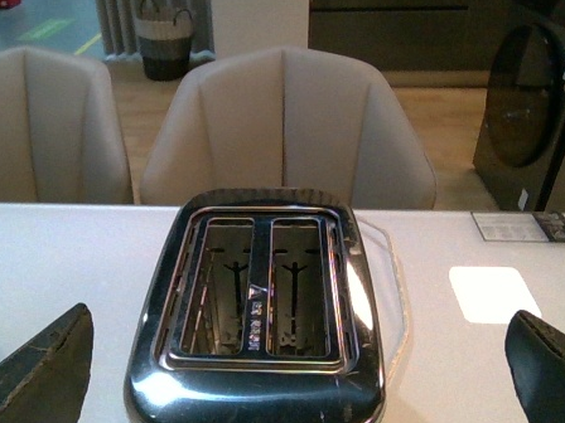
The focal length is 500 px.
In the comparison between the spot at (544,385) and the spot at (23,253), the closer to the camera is the spot at (544,385).
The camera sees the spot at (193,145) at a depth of 86.7 cm.
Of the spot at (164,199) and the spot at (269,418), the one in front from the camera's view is the spot at (269,418).
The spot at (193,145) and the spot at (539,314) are 57.8 cm apart.
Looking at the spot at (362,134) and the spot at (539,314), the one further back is the spot at (362,134).
